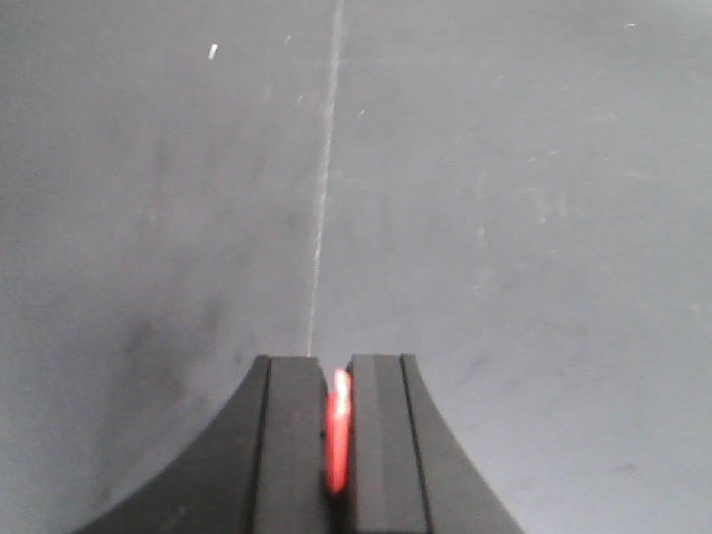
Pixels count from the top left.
the point at column 68, row 232 camera depth:
201 mm
est. distance the point at column 622, row 362 to the point at column 496, row 380:
59 mm
which farther the point at column 225, row 468 or the point at column 622, row 362:
the point at column 622, row 362
the point at column 580, row 292 camera range:
257 mm
